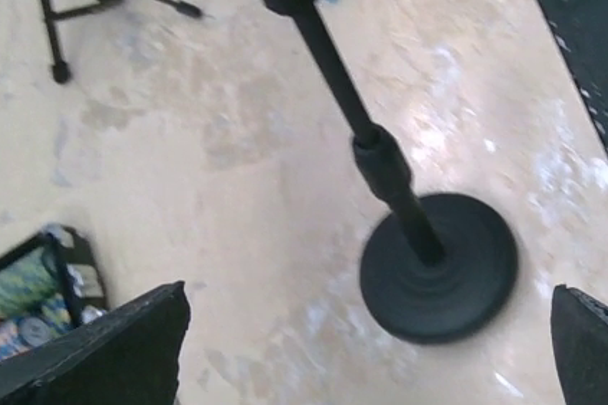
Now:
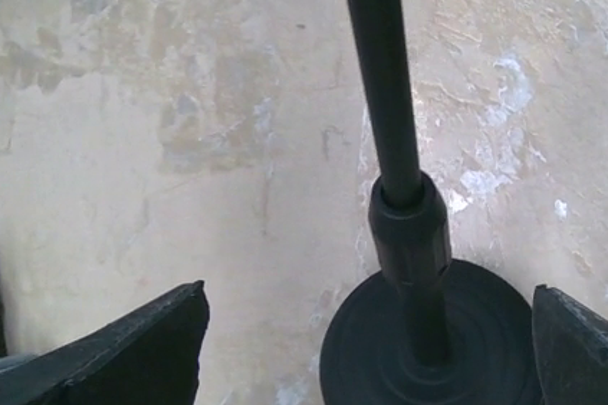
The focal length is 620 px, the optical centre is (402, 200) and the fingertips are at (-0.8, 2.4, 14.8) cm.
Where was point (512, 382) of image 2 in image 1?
[489, 266]
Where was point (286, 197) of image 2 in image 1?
[298, 173]
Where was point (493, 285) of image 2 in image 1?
[462, 202]
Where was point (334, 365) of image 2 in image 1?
[366, 276]
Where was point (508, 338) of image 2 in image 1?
[484, 236]
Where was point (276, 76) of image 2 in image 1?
[281, 90]
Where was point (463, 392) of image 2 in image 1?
[457, 279]
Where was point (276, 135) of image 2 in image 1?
[286, 131]
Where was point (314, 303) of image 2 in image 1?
[327, 243]
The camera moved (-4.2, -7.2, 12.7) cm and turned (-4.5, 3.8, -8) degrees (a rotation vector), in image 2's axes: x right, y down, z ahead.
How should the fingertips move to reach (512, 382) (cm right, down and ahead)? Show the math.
Same point in image 1: (489, 266)
Lens distortion: small
Without the rotation = (489, 266) rotated by (4.5, -3.8, 8) degrees = (441, 225)
Shift in y = 225 - 382 = -157 px
Pixels from centre = 225 - 200 = 25 px
Depth = (focal length * move down - pixels from centre * move ahead) / shift = (620 * (-7.2) - 25 * 12.7) / (-157) = (-4464 - 317.5) / (-157) = -4781.5 / (-157) = 30.5 cm
Right of the camera = (x - centre x) * depth / focal length = (512 - 402) * 30.5 / 620 = 5.4 cm
Down from the camera = (y - centre y) * depth / focal length = (382 - 200) * 30.5 / 620 = 9.0 cm
From the fingertips = (right, down, depth) - fingertips = (5.4, 9.0, 30.5) - (-0.8, 2.4, 14.8) = (6.2, 6.6, 15.7) cm
Would closing now pinch that exact spot? no
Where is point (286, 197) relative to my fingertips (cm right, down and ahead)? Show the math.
Same point in image 1: (298, 173)
Lens distortion: small
Without the rotation = (298, 173) rotated by (4.5, -3.8, 8) degrees = (263, 106)
Shift in y = 106 - 197 = -91 px
Pixels from centre = 106 - 200 = -94 px
Depth = (focal length * move down - pixels from centre * move ahead) / shift = (620 * (-7.2) - (-94) * 12.7) / (-91) = (-4464 - (-1193.8)) / (-91) = -3270.2 / (-91) = 35.9 cm
Right of the camera = (x - centre x) * depth / focal length = (286 - 402) * 35.9 / 620 = -6.7 cm
Down from the camera = (y - centre y) * depth / focal length = (197 - 200) * 35.9 / 620 = -0.2 cm
From the fingertips = (right, down, depth) - fingertips = (-6.7, -0.2, 35.9) - (-0.8, 2.4, 14.8) = (-5.9, -2.6, 21.1) cm
Would closing now pinch that exact spot? no
